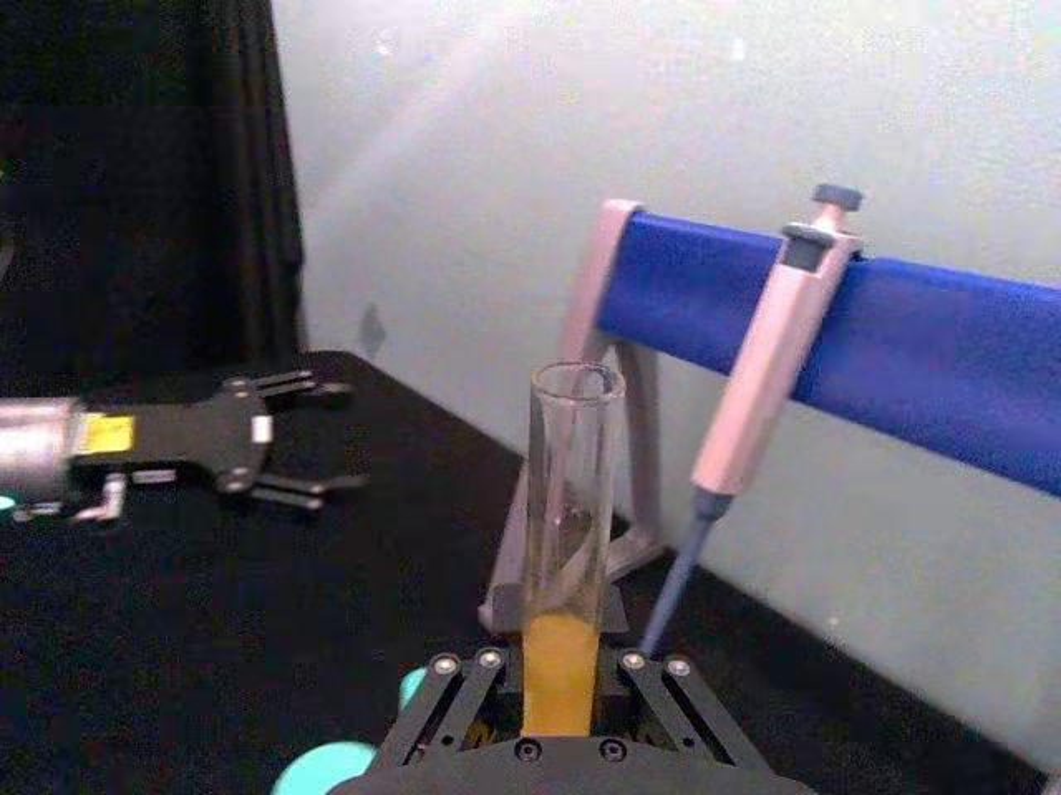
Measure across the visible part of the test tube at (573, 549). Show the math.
True size ≈ 1.6 cm
Opposite edges: (525, 546), (606, 552)
Apparent size = √((606 - 525)² + (552 - 546)²) = 81 px
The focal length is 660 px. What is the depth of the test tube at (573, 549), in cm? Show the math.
Distance from the camera = focal length · true size / apparent size = 660 · 1.6 / 81 = 13.0 cm
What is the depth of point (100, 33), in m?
0.76
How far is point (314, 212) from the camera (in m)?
0.90
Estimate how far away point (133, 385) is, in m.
0.79
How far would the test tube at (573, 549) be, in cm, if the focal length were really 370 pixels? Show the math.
Distance from the camera = focal length · true size / apparent size = 370 · 1.6 / 81 = 7.3 cm
